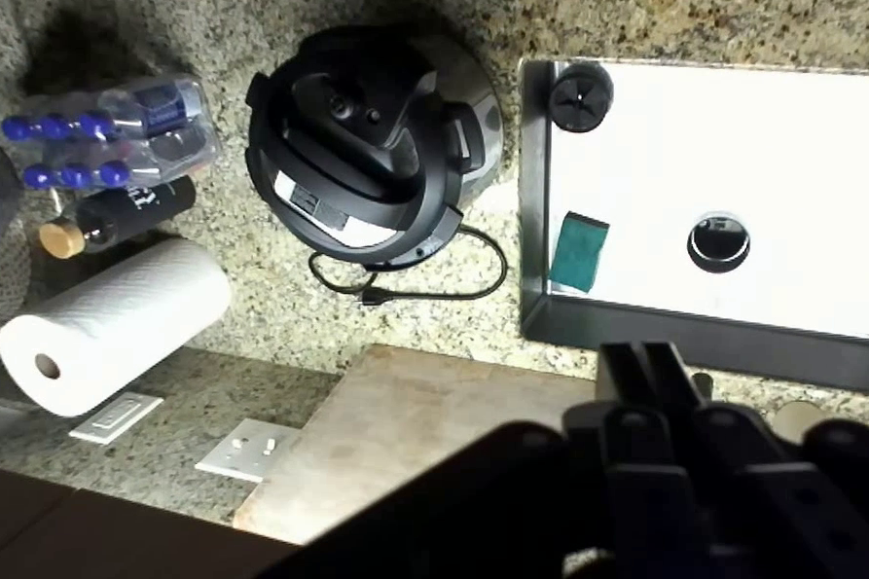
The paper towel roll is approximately 152 millimeters in width.
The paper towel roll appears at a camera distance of 940 millimeters.
